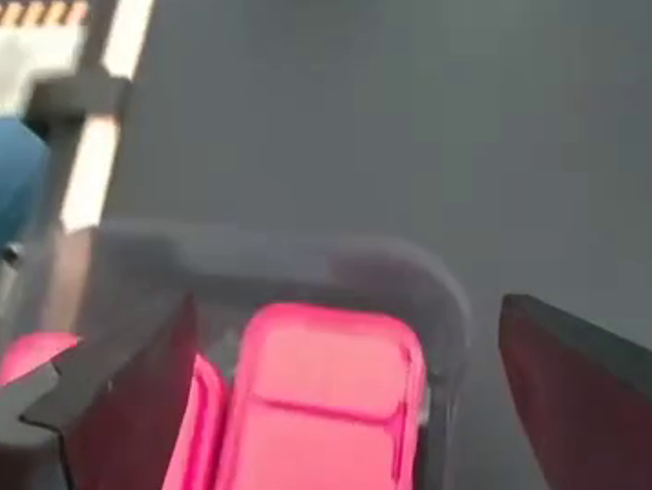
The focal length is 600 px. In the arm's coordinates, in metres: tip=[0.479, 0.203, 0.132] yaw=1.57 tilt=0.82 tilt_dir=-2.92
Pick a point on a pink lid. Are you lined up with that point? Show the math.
Pink lid: at (329, 383)
Spot straight below the gripper: (383, 359)
Gap right in the picture ≈ -0.013 m
Gap up in the picture ≈ -0.005 m
Picture right, in the arm's axes = (cos(yaw), sin(yaw)) = (cos(1.57), sin(1.57)) = (0.001, 1.000)
Picture up, in the arm's axes = (-sin(yaw), cos(yaw)) = (-1.000, 0.001)
Move = gap right · picture right + gap up · picture up = -0.013 · (0.001, 1.000) + (-0.005) · (-1.000, 0.001) = (0.005, -0.013) m
Target = tip + move = (0.479, 0.203) + (0.005, -0.013) = (0.484, 0.190) m
Length of the move = √(0.005² + (-0.013)²) = 0.014 m
Lined up (within 0.02 m)? 0.014 < 0.02, so yes
